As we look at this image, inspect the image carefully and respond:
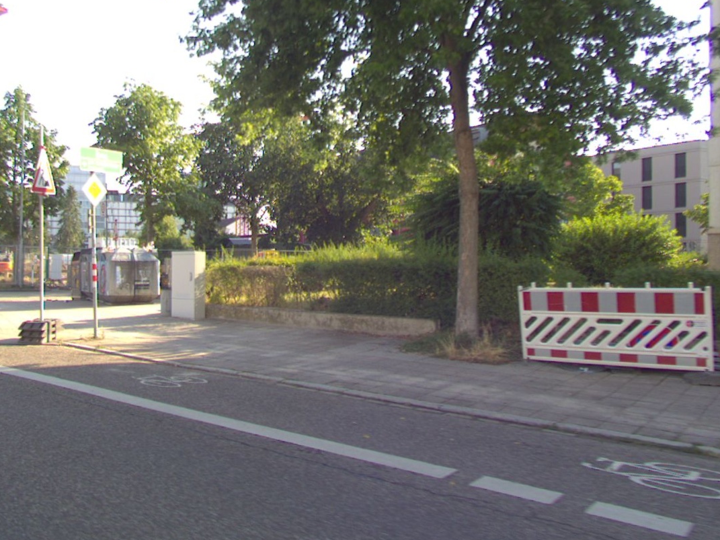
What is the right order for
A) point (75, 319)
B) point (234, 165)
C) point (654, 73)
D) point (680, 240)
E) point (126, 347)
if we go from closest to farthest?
point (126, 347), point (654, 73), point (75, 319), point (680, 240), point (234, 165)

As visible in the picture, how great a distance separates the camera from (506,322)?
11.2 metres

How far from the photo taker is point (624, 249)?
2479cm

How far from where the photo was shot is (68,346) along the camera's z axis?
10.3 meters

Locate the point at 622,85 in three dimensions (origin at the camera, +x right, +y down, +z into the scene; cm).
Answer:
(388, -269, 1059)

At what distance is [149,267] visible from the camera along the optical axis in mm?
18581

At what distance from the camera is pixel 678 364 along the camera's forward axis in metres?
8.51

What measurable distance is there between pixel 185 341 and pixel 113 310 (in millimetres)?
6703

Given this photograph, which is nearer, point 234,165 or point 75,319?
point 75,319

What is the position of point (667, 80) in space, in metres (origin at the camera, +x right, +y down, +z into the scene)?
(4.04, -2.46, 9.50)

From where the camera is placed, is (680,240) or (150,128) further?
(680,240)

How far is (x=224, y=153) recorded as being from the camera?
36404 mm

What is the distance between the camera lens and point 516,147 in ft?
35.6

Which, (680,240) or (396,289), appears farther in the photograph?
(680,240)

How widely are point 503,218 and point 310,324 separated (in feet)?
17.1

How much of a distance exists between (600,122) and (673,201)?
66425mm

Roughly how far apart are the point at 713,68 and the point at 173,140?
19775 mm

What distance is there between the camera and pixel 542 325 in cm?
1061

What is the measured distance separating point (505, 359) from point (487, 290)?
4.91 feet

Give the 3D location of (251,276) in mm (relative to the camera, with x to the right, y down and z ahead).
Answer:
(-2300, 134, 13915)

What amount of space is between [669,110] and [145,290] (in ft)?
44.2

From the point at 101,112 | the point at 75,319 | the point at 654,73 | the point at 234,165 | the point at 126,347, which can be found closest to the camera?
the point at 126,347

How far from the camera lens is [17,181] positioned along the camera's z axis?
30922 mm
